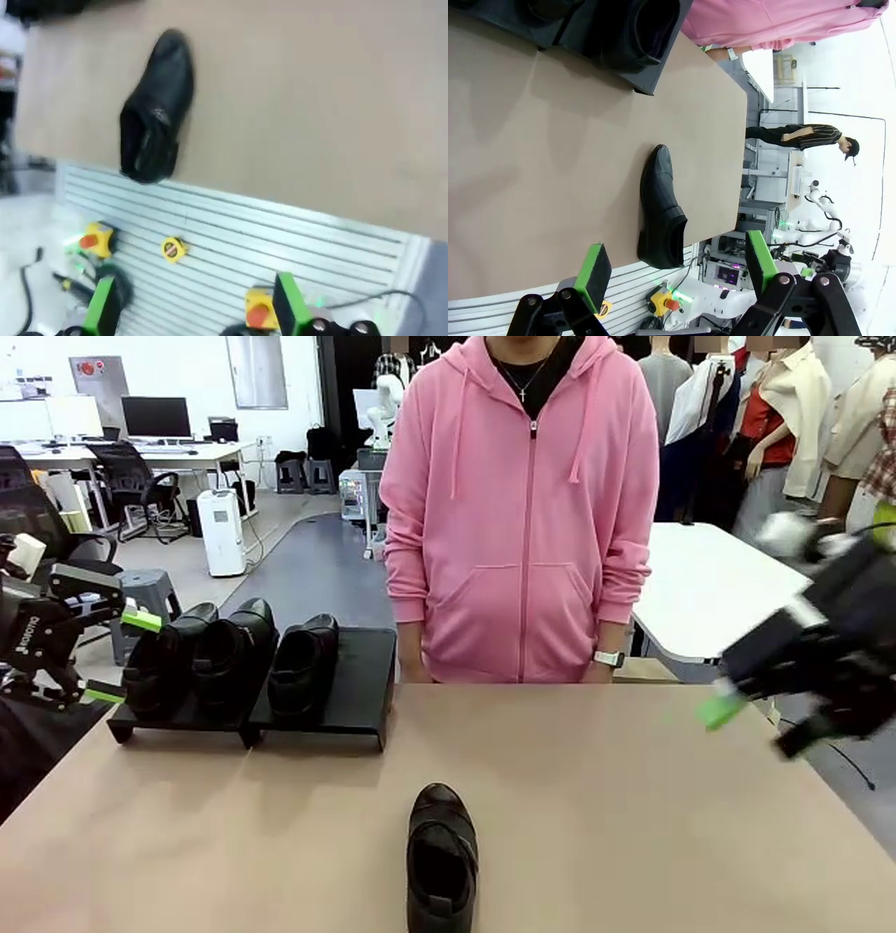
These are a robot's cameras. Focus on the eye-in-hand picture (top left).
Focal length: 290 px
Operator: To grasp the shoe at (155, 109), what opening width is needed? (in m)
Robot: Around 0.104m across.
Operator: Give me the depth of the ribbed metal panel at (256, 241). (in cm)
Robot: It's about 60.7cm away.
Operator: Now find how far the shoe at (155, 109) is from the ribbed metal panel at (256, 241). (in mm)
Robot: About 346mm apart.
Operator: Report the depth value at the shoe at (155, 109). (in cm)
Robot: Close to 44.3cm.
